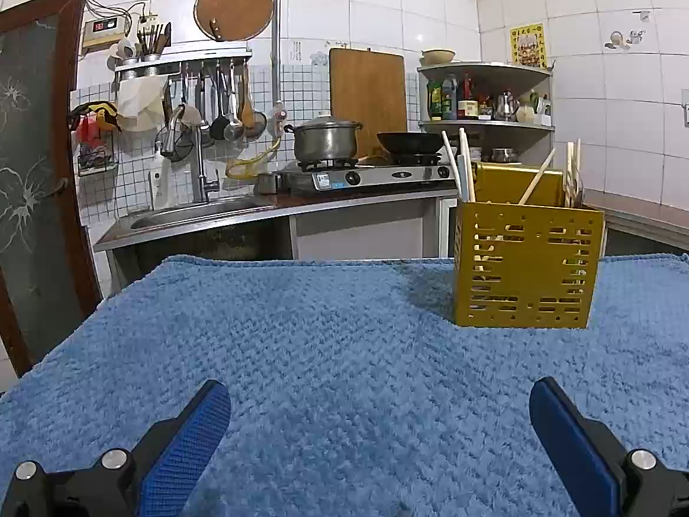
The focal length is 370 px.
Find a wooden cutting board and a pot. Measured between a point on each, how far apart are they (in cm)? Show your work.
Wooden cutting board: pixel (366, 94), depth ≈ 165.7 cm
Pot: pixel (327, 138), depth ≈ 126.2 cm
Gap across the image ≈ 42.9 cm
Depth gap = 165.7 − 126.2 = 39.5 cm
Distance = √(gap across the image² + depth gap²) = √(42.9² + 39.5²) = 58.3 cm
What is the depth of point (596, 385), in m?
0.261
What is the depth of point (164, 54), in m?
1.113
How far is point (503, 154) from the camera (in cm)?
187.8
